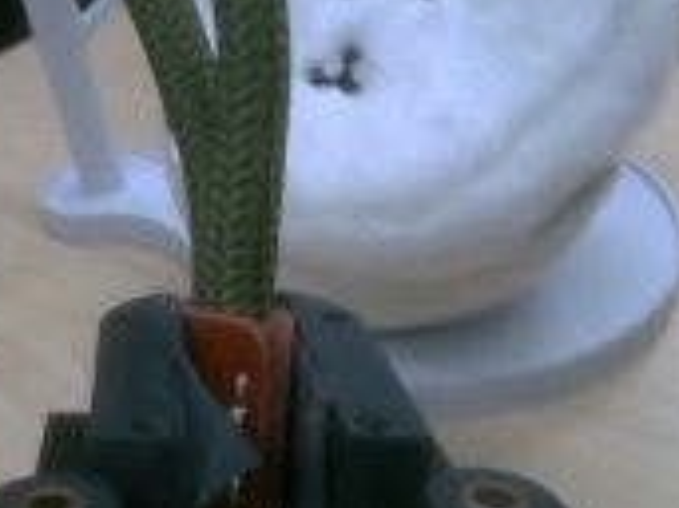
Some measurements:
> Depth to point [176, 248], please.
Approx. 0.347 m
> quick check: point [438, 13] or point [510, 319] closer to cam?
Point [438, 13]
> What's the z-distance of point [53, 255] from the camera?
Approx. 0.361 m
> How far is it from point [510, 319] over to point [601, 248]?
Approx. 0.049 m
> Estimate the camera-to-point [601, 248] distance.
Approx. 0.313 m
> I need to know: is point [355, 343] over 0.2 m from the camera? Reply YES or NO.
NO
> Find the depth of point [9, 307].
Approx. 0.333 m
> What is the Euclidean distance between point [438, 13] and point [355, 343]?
Approx. 0.145 m
